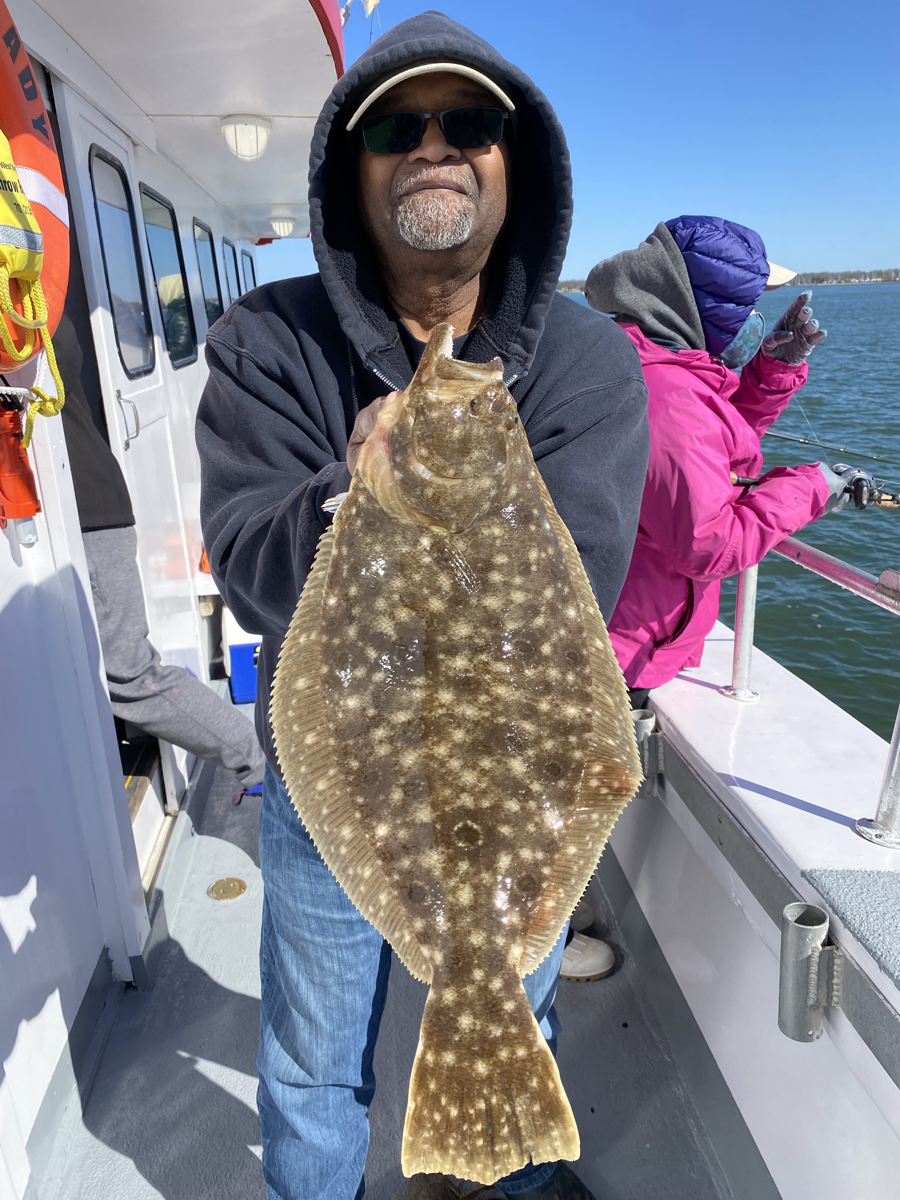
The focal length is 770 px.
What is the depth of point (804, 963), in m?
1.97
